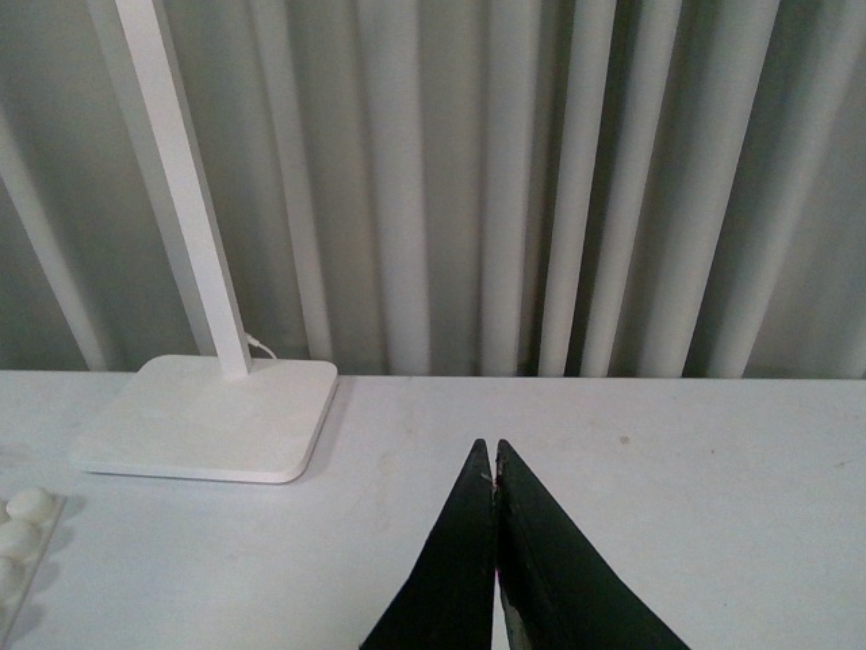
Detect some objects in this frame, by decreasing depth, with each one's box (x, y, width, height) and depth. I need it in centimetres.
1. white desk lamp: [72, 0, 265, 483], 49.1 cm
2. white ball: [5, 488, 49, 36], 39.3 cm
3. white egg tray: [0, 488, 65, 161], 38.9 cm
4. white ball: [0, 520, 41, 41], 37.3 cm

